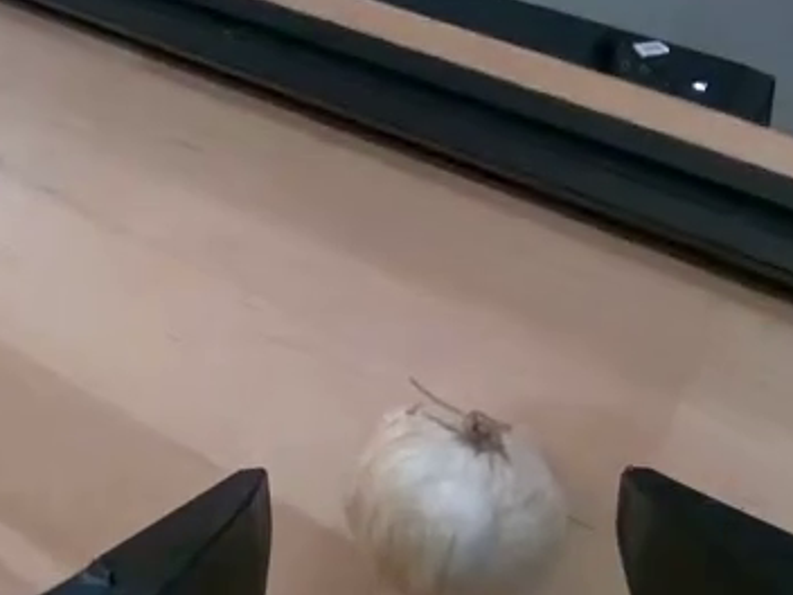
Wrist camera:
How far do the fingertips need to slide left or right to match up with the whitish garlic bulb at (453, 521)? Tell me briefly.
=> Just about 0.4 centimetres to the right.
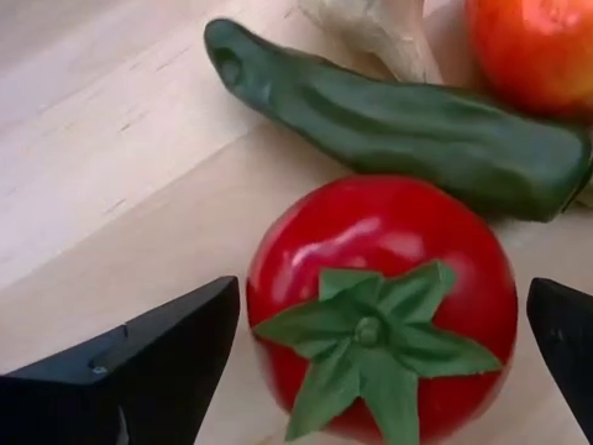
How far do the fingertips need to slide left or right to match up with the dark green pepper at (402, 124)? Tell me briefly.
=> Just about 0.8 centimetres to the right.
